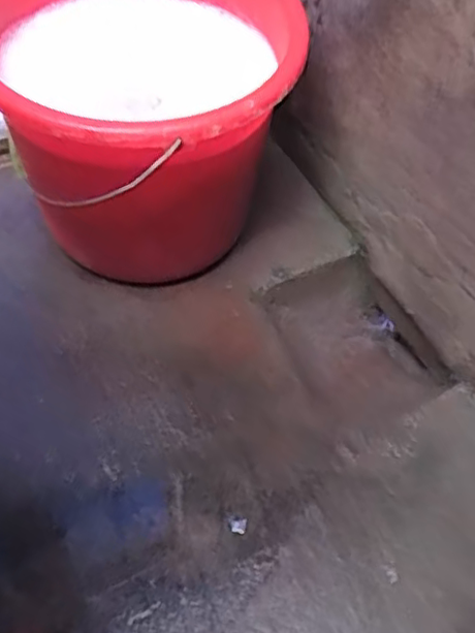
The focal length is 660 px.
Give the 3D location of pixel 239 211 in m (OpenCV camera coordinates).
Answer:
(0.002, -0.134, 0.837)

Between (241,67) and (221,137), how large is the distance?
174mm

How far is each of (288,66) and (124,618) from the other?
55.0cm

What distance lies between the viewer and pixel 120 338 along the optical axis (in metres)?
0.77

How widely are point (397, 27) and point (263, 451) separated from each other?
0.45 metres

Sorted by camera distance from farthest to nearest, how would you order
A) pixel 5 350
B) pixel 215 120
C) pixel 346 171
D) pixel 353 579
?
pixel 346 171 → pixel 5 350 → pixel 353 579 → pixel 215 120

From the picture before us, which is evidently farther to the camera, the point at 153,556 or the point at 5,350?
the point at 5,350

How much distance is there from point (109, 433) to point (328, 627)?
0.956 ft

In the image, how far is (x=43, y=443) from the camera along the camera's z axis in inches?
27.63

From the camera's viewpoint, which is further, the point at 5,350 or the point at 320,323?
the point at 320,323

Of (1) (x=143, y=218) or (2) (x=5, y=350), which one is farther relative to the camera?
(2) (x=5, y=350)

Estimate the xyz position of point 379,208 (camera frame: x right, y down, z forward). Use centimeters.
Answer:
(17.1, -13.1, 79.1)

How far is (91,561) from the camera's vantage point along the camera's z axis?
2.087 ft

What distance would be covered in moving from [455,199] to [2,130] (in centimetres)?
59.2

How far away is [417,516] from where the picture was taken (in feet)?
2.21

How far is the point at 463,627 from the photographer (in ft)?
1.98

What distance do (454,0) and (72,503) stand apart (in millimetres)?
587

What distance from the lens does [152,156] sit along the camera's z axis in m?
0.56

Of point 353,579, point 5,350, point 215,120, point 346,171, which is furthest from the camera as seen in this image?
point 346,171

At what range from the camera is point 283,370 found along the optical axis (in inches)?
30.52

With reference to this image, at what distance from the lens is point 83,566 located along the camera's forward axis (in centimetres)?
63.4

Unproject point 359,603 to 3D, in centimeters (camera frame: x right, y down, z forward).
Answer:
(11.6, 27.1, 62.0)

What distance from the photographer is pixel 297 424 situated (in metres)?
0.73
